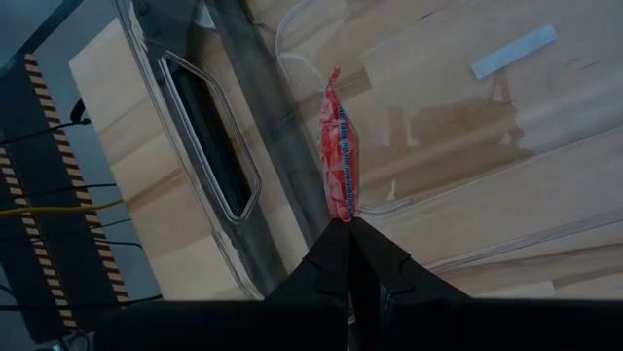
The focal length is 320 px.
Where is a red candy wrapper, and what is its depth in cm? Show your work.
Location: (338, 133)
Edge pixels: (319, 145), (358, 145)
Size in pixels = 358 − 319 = 39 px
True size ≈ 1.3 cm
Distance from the camera = focal length × true size ÷ size in pixels = 320 × 1.3 ÷ 39 = 10.7 cm
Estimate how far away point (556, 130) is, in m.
0.160
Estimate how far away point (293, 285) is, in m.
0.063
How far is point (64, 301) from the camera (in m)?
1.909
